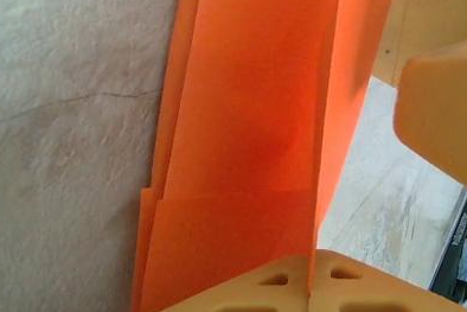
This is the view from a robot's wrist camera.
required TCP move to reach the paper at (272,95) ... Left: 0.9 cm, up: 2.3 cm, forward: 3.6 cm.
